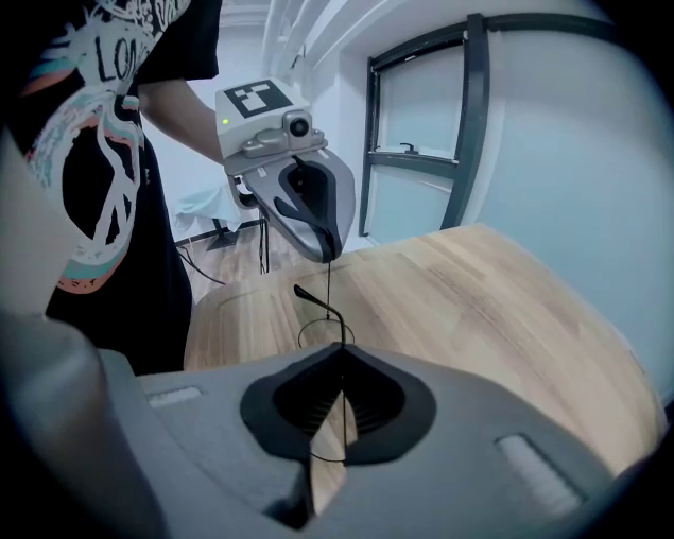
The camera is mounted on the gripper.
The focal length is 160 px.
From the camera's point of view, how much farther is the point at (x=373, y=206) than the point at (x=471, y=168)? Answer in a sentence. The extra depth of the point at (x=373, y=206) over the point at (x=471, y=168) is 1004 mm.
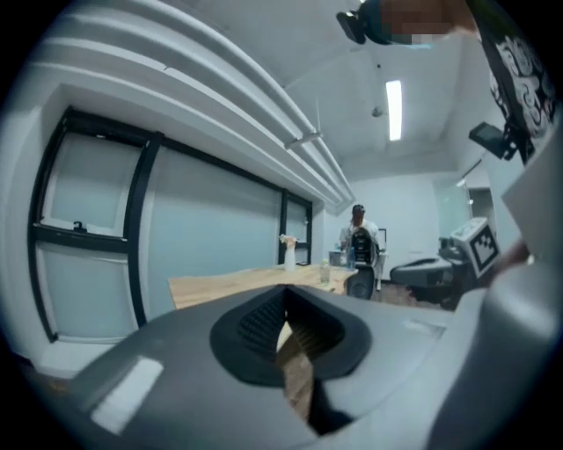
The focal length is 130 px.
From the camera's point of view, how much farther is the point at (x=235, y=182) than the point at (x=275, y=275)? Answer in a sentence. The extra depth of the point at (x=235, y=182) over the point at (x=275, y=275) is 445 mm.
